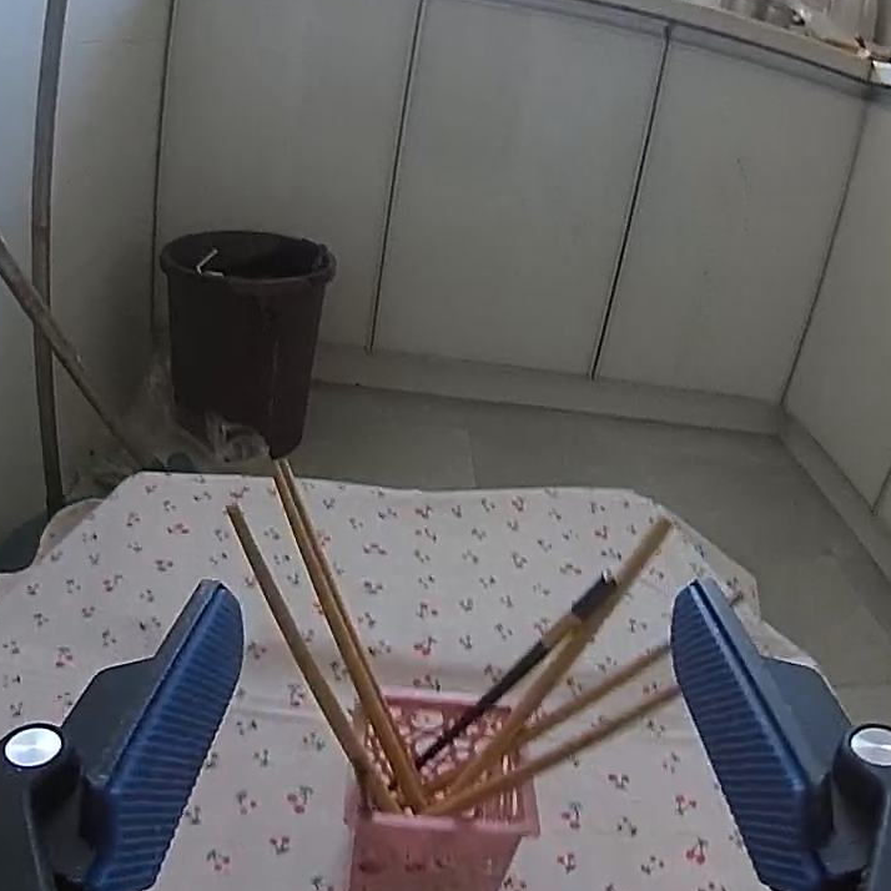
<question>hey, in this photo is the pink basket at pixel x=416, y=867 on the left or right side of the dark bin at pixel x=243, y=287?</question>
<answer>right</answer>
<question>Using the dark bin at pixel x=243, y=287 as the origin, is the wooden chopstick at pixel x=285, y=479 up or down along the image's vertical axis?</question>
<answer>down</answer>
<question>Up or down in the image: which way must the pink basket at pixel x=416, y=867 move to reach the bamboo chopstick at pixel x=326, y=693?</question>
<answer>up</answer>
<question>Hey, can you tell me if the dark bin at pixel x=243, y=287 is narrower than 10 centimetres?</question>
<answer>No.</answer>
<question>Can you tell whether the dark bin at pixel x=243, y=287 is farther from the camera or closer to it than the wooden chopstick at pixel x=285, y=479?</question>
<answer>farther</answer>
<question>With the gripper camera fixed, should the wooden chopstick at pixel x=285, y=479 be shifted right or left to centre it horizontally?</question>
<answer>right</answer>
